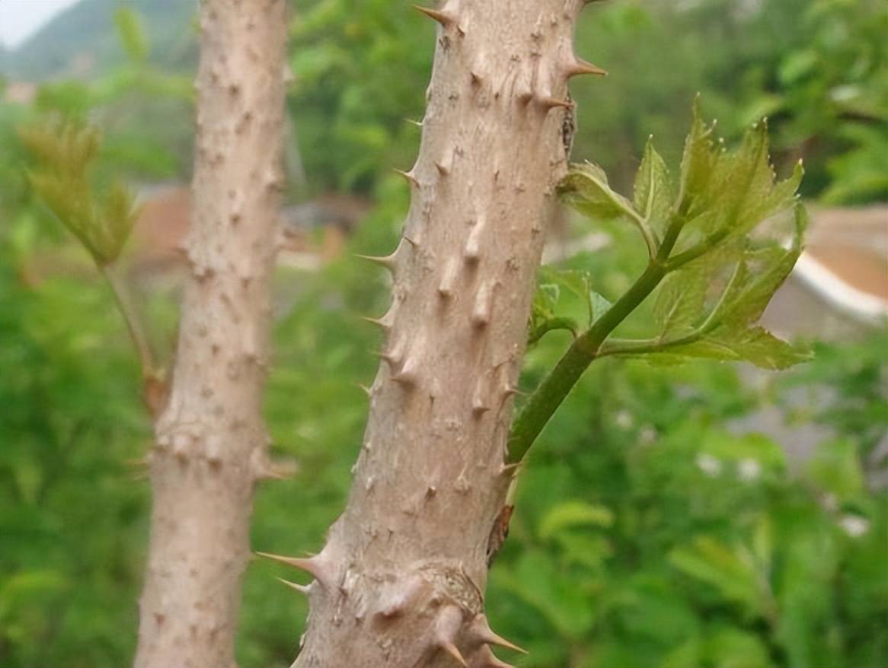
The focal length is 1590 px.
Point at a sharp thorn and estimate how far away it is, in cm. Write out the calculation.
Location: (297, 563)
Edges: (256, 551), (322, 573)
Span in the image = sqrt((322 - 256)**2 + (573 - 551)**2) = 70 px
Physical span ~ 1.4 cm
Depth = focal length * physical span / span in the image = 1590 * 1.4 / 70 = 31.8 cm
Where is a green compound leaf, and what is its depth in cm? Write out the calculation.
Location: (76, 188)
Edges: (41, 126), (119, 256)
Span in the image = sqrt((119 - 41)**2 + (256 - 126)**2) = 152 px
Physical span ~ 4.7 cm
Depth = focal length * physical span / span in the image = 1590 * 4.7 / 152 = 49.2 cm
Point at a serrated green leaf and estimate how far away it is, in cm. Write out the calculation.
Location: (739, 348)
Edges: (656, 352), (808, 351)
Span in the image = sqrt((808 - 656)**2 + (352 - 351)**2) = 152 px
Physical span ~ 3.0 cm
Depth = focal length * physical span / span in the image = 1590 * 3.0 / 152 = 31.4 cm
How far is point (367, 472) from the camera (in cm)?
31.9
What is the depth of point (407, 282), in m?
0.317
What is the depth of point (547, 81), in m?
0.314
